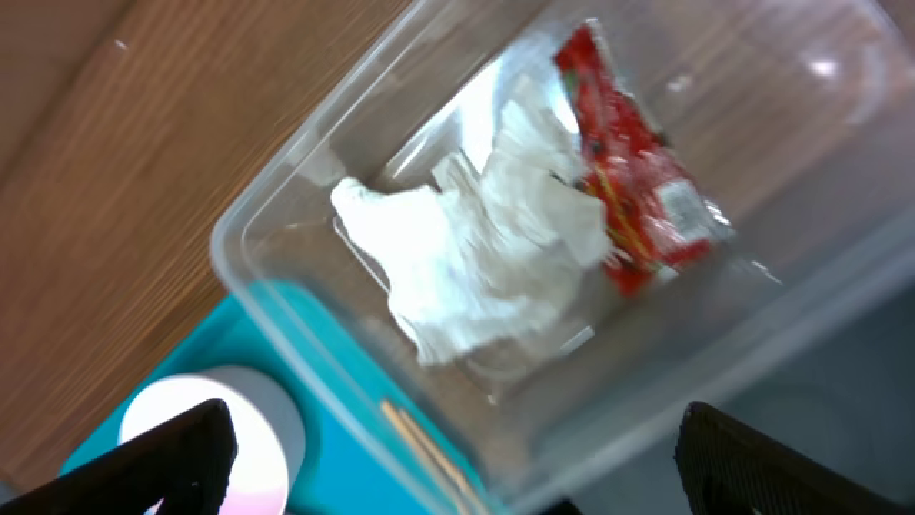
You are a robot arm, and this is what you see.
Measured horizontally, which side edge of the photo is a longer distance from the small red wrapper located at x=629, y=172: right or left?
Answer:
left
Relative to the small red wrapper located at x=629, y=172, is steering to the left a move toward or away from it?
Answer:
away from
